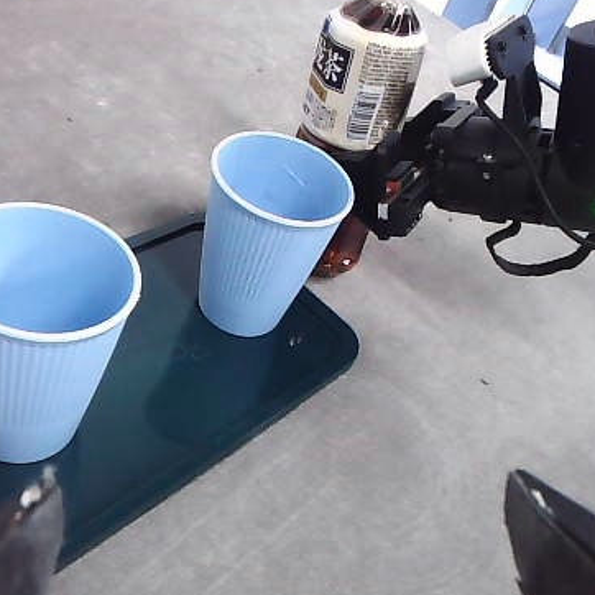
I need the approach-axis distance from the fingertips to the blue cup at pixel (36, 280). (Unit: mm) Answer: about 250 mm
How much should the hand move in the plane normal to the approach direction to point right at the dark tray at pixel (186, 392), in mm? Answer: left: 60 mm, down: 127 mm
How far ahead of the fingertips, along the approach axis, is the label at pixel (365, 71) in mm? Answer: about 374 mm
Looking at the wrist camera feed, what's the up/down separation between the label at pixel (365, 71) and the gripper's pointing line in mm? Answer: up: 52 mm
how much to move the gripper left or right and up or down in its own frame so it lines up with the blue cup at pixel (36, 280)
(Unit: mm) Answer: left: 125 mm, down: 42 mm
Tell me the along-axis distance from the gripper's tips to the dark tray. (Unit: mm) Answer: about 297 mm
